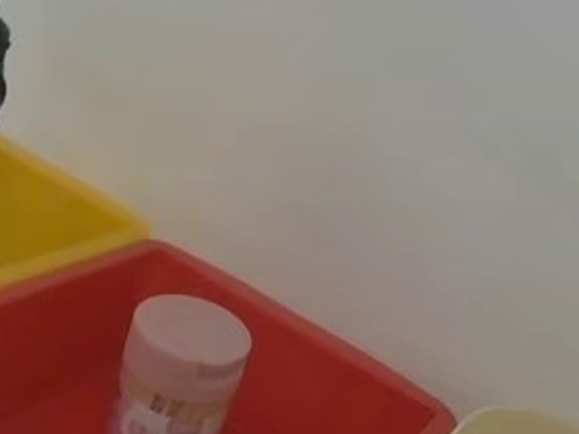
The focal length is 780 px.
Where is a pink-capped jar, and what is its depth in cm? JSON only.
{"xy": [186, 351], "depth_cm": 30.4}
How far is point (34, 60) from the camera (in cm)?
51.8
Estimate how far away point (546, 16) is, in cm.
34.9
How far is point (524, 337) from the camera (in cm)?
40.0
